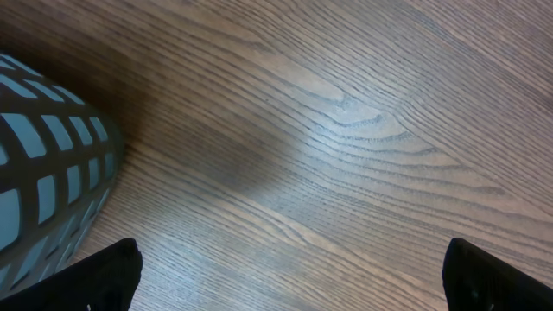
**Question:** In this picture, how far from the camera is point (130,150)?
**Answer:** about 23.8 cm

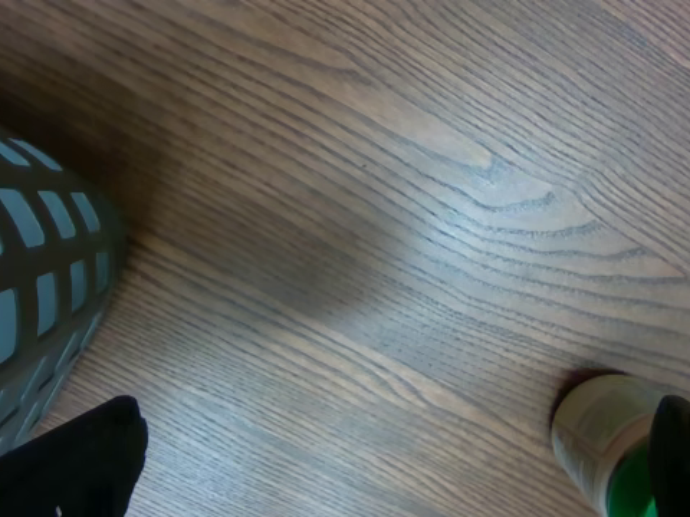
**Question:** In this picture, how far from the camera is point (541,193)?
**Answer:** about 24.2 cm

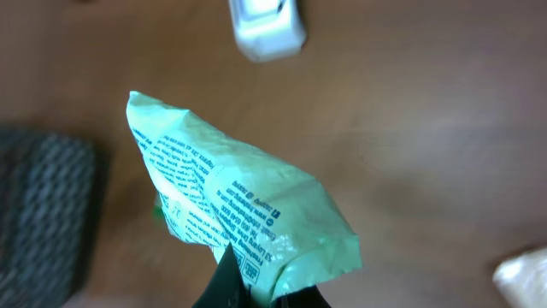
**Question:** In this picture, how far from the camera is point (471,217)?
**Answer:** about 30.5 cm

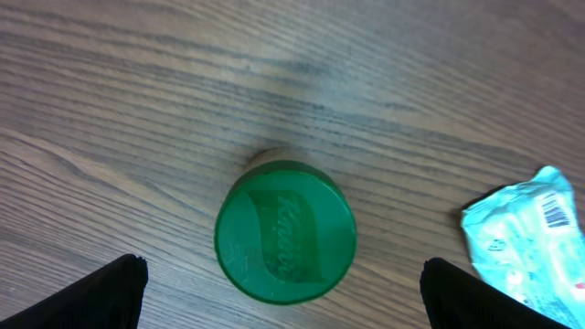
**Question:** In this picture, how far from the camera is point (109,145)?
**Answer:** about 20.8 cm

